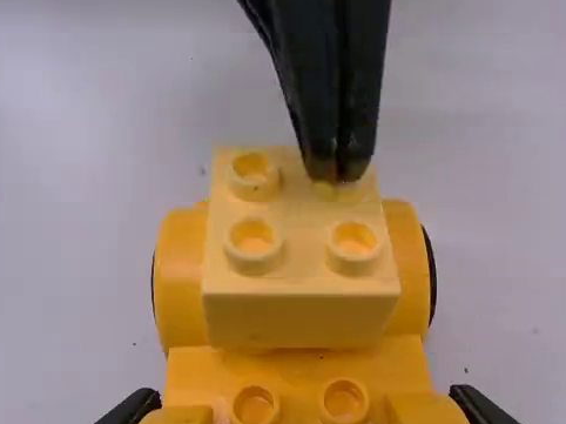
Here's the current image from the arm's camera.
Which of pixel (x=103, y=401) and pixel (x=350, y=163) is at the front, depth-wise?
=> Pixel (x=350, y=163).
Estimate the distance from the camera to the pale yellow block at (x=300, y=317). (Unit: inches)
=> 3.1 inches.
Straight-line distance, the yellow chassis at (x=300, y=367) to the pale yellow block at (x=300, y=317)? (Unit: inches)
=> 0.6 inches.
Which has more distance from the camera: pixel (x=143, y=24) or the yellow chassis at (x=300, y=367)?
=> Pixel (x=143, y=24).
Is the gap between the camera and pixel (x=174, y=397) smaller than 7.8 inches?
=> Yep.
